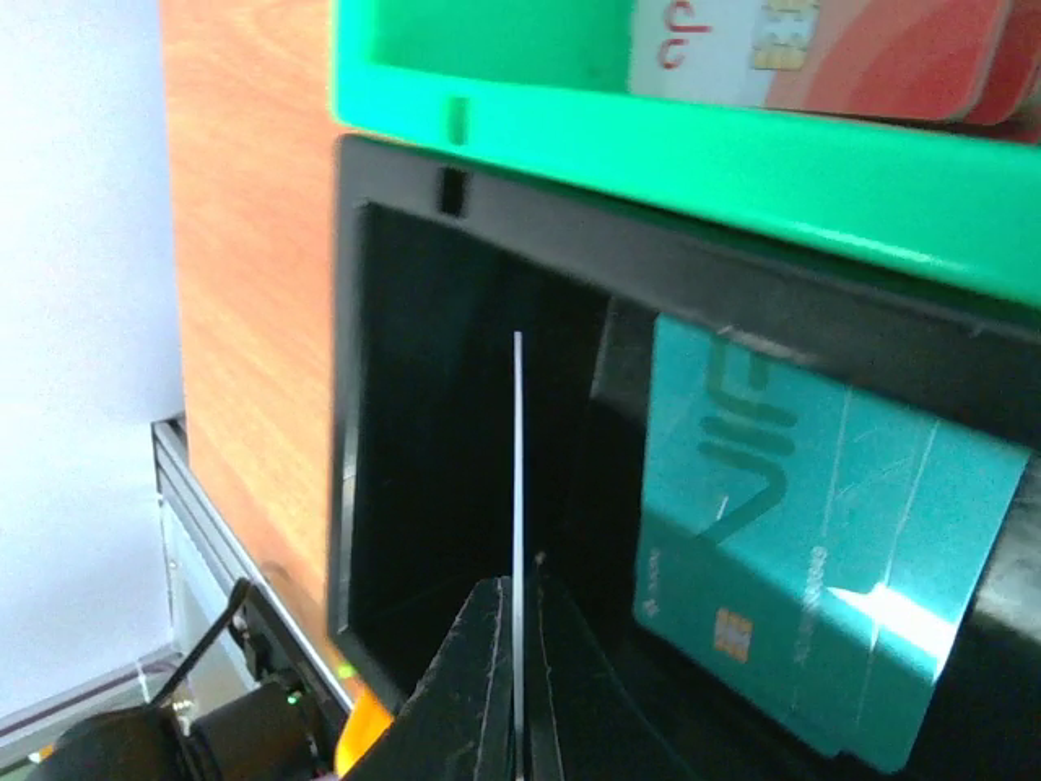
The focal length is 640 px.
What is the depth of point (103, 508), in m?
0.576
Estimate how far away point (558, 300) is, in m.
0.150
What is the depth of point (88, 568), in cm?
59.1
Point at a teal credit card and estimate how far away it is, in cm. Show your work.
Location: (822, 516)
Endpoints: (643, 497), (963, 615)
Size in the image = sqrt((963 - 643)^2 + (615 - 497)^2) = 341 px
True size ≈ 6.6 cm
Distance = focal length * true size / size in the image = 640 * 6.6 / 341 = 12.4 cm
